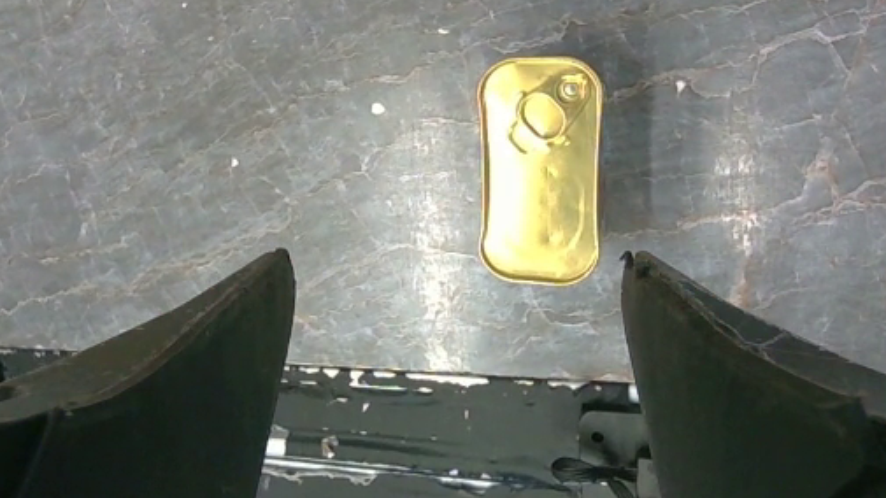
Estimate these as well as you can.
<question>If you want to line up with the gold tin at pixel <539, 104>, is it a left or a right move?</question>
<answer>right</answer>
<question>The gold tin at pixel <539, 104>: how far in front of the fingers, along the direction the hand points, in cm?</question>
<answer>about 14.1 cm</answer>
